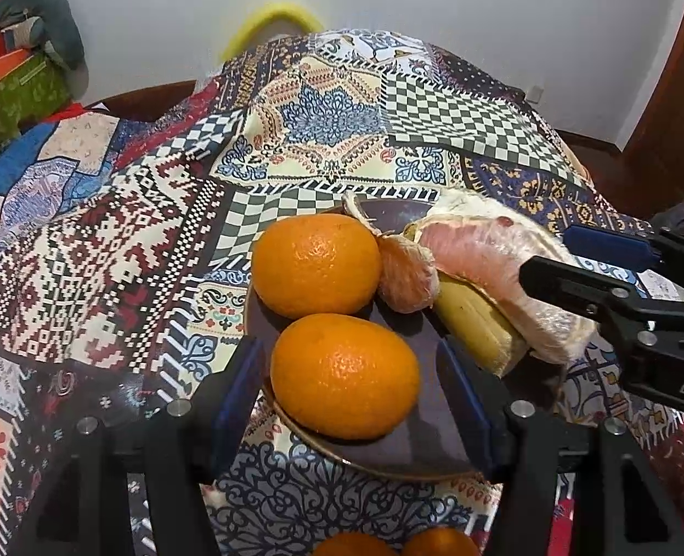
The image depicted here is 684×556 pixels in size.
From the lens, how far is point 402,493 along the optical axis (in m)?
0.138

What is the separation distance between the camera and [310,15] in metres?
0.993

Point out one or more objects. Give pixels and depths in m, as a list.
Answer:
- banana (478,330): 0.165 m
- pomelo wedge (506,281): 0.159 m
- small peeled segment (407,275): 0.162 m
- dark plate (440,429): 0.156 m

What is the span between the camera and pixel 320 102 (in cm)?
37.2

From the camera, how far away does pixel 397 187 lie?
0.302 meters

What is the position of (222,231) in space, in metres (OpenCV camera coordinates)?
(-0.089, -0.034, 0.241)

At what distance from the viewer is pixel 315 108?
368mm

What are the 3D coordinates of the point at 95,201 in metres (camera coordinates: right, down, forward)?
(-0.201, -0.058, 0.215)

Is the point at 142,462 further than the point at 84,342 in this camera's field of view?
No

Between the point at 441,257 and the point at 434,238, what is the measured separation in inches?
0.47

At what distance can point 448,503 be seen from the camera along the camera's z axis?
13.5 centimetres

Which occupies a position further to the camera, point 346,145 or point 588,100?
point 588,100

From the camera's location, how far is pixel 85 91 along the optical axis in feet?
3.329

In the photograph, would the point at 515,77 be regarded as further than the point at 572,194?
Yes

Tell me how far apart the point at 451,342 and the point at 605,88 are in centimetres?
216.3

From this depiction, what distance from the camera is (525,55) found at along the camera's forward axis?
1.152 meters

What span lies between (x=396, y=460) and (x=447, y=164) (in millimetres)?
275

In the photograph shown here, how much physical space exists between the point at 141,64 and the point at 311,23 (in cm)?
73.0
